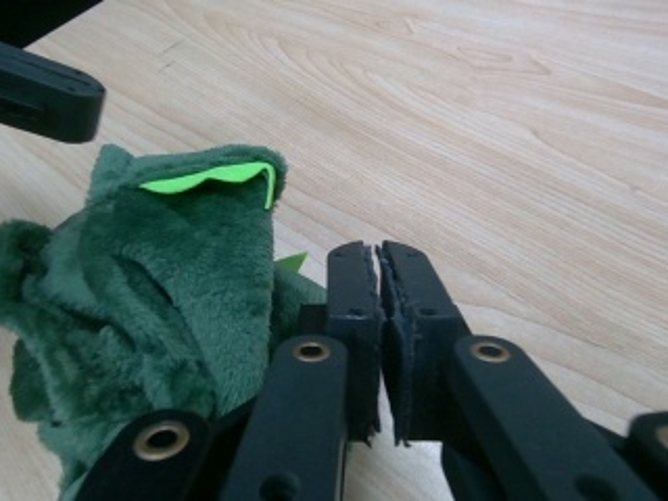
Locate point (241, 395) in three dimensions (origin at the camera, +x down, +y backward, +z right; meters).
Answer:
(0.031, -0.097, -0.020)

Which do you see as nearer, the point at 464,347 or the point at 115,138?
the point at 464,347

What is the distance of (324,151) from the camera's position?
0.260 metres

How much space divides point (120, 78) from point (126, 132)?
0.242 ft

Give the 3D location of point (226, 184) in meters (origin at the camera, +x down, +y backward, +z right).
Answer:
(-0.019, -0.131, -0.031)

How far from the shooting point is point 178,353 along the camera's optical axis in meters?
0.105

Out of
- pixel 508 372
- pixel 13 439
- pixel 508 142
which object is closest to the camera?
pixel 508 372

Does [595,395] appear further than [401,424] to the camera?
Yes

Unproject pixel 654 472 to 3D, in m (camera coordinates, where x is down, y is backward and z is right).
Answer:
(0.026, -0.053, 0.037)

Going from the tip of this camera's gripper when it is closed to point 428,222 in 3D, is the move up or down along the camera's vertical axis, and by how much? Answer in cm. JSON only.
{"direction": "up", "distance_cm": 2.0}

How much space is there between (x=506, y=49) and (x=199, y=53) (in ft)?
0.738

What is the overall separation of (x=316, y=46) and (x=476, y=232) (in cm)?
19.7

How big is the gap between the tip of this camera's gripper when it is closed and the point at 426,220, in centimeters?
11.4

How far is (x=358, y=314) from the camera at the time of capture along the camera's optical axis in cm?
7.6

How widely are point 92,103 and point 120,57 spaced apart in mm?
239

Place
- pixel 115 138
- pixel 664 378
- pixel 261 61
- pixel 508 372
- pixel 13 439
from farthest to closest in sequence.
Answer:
pixel 261 61 → pixel 115 138 → pixel 13 439 → pixel 664 378 → pixel 508 372

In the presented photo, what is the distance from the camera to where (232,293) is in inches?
4.02

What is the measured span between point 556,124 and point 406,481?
193mm

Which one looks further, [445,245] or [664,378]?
[445,245]

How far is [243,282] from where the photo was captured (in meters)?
0.103

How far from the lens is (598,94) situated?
0.247 metres

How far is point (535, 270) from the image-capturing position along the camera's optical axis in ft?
0.634

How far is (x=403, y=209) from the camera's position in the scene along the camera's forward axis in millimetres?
225

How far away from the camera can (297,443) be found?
5.2cm

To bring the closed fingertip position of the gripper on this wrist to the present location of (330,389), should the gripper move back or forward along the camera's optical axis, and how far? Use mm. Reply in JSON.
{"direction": "back", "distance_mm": 52}

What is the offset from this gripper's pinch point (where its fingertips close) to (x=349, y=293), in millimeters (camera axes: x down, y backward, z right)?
(1, 31, -6)

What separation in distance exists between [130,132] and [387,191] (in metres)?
0.188
